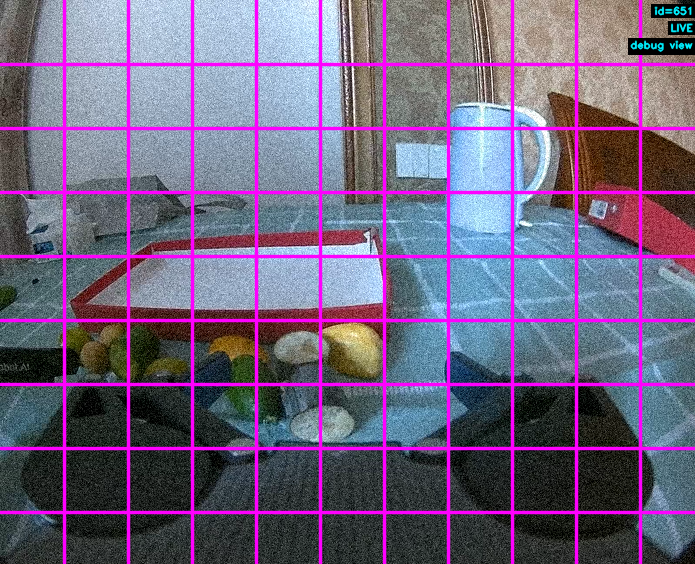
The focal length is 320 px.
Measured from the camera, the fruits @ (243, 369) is 7.0 inches away.
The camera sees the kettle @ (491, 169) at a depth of 19.4 inches.
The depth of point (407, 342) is 9.8 inches.
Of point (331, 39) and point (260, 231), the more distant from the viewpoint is point (331, 39).
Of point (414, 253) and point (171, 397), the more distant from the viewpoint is point (414, 253).
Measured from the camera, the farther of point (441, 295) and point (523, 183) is point (523, 183).
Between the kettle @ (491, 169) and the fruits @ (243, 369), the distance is 20.0 inches.
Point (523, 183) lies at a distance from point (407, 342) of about 17.0 inches.
